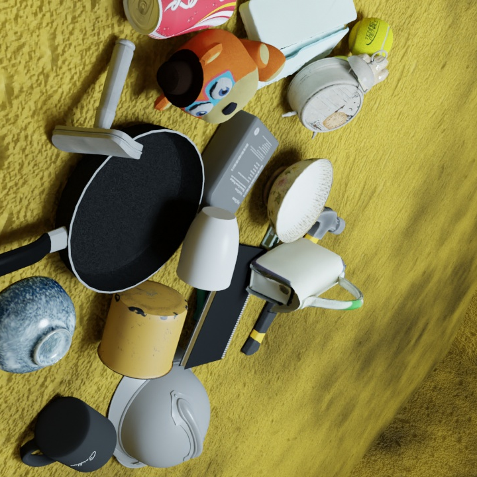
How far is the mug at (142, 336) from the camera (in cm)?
79.2
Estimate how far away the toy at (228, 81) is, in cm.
66.3
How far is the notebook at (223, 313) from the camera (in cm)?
98.1
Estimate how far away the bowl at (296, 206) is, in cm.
96.0
